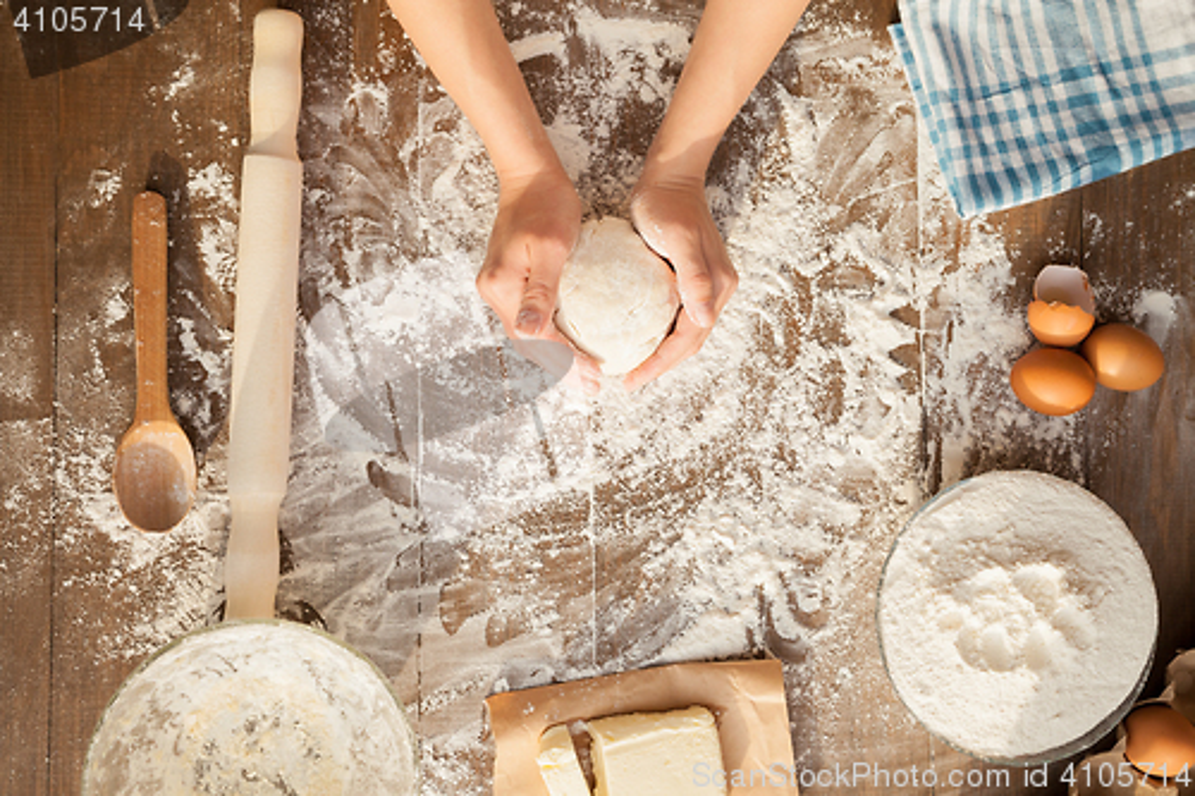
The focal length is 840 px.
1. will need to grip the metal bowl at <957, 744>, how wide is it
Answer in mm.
190 mm.
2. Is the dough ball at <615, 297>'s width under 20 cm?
Yes.
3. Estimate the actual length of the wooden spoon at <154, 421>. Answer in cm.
22.5 cm.
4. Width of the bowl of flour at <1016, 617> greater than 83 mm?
Yes.
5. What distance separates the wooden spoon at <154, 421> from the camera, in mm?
558 mm.
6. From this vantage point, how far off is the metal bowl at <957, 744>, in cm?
55.4 cm.
